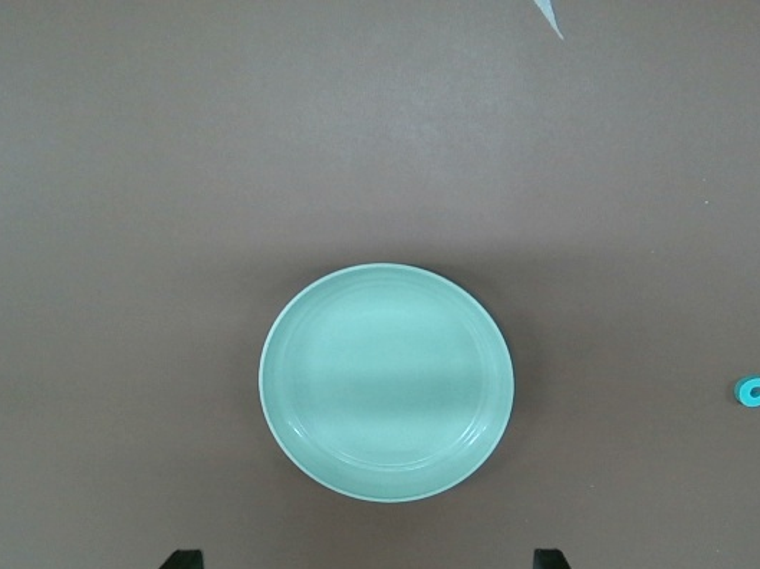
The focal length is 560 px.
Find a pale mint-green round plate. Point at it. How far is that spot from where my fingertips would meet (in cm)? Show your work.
Where the fingertips would meet: at (370, 561), depth ≈ 16.4 cm
Pale mint-green round plate: at (387, 367), depth ≈ 44.9 cm
Forward = object depth − fingertip depth = 44.9 − 16.4 = 28.5 cm
Right of the fingertips ≈ -0.4 cm
Down from the fingertips ≈ -4.9 cm
Straight-line distance = √(forward² + right² + down²) = √(28.5² + (-0.4)² + (-4.9)²) = 28.9 cm
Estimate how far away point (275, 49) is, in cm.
38.9
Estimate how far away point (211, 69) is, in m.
0.395
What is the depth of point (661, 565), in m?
0.497
